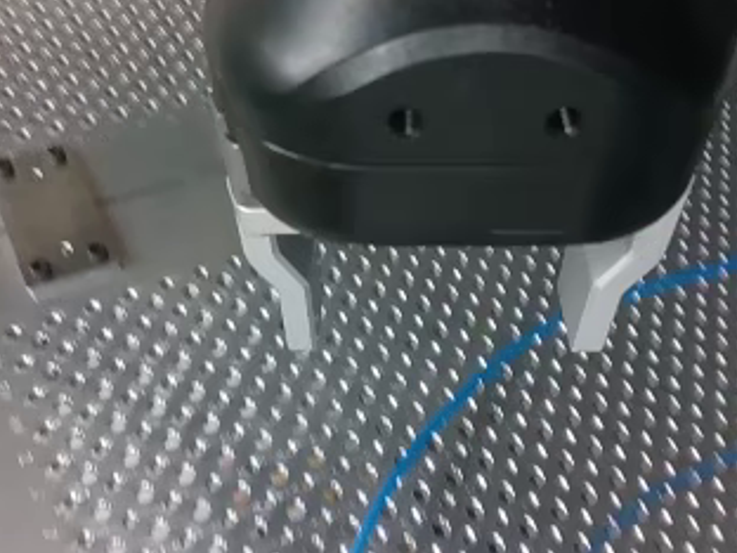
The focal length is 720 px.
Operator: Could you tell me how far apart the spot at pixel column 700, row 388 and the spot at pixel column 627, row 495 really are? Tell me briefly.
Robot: Estimated: 9.0 cm.
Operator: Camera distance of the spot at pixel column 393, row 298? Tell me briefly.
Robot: Estimated at 42.5 cm.
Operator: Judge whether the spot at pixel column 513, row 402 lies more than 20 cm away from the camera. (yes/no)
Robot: Yes.
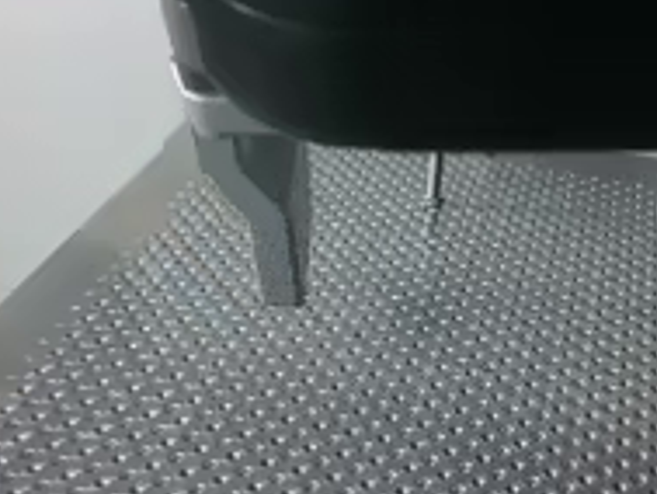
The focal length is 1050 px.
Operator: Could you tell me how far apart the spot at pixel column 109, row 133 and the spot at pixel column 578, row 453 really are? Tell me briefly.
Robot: Estimated: 136.2 cm.
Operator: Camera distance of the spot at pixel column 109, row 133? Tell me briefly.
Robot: Estimated at 183.9 cm.
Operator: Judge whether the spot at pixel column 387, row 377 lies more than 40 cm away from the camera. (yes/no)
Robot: Yes.
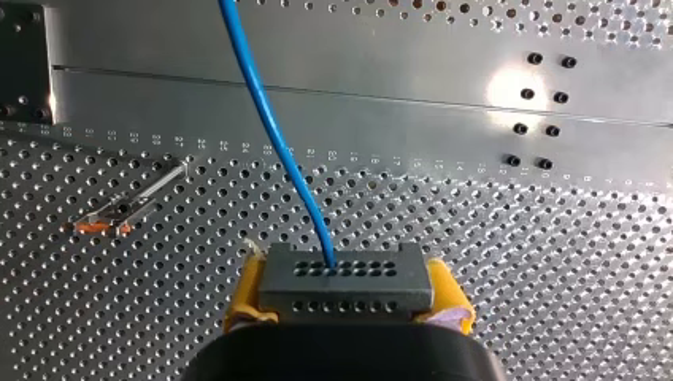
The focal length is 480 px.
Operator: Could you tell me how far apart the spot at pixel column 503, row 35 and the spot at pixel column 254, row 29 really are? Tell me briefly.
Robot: Estimated: 21.3 cm.
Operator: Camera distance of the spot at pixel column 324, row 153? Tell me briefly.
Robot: Estimated at 44.0 cm.
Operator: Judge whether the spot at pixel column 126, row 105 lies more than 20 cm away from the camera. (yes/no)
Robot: Yes.
